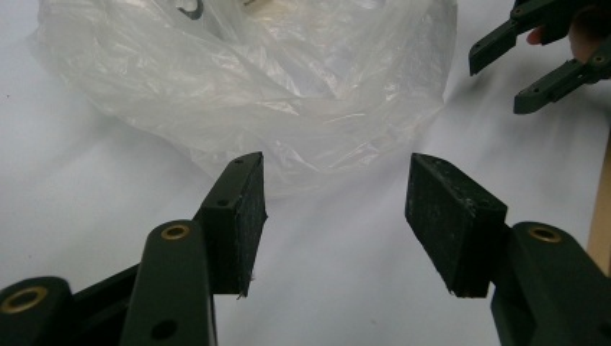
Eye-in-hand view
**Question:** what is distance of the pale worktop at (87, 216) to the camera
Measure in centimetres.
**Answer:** 16.0 centimetres

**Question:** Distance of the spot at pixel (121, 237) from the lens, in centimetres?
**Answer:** 15.9 centimetres

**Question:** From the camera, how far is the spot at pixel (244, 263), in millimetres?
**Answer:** 77 millimetres

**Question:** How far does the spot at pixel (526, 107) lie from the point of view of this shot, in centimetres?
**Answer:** 20.9 centimetres

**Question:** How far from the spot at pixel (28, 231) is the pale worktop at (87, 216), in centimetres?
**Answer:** 2.5 centimetres

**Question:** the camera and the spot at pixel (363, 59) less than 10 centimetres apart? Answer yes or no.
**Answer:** no

